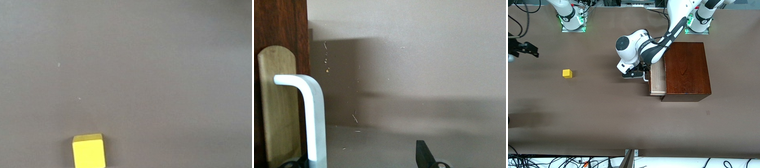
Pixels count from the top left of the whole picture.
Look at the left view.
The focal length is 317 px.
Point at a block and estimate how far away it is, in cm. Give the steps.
Location: (88, 152)
Edges: (72, 153), (105, 150)
Span in pixels = sqrt((105 - 72)^2 + (153 - 150)^2) = 33 px
Real span: about 5.3 cm
Depth = focal length * real span / span in pixels = 317 * 5.3 / 33 = 50.9 cm
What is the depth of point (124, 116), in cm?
55.1
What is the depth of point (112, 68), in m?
0.535
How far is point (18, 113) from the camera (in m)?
0.553
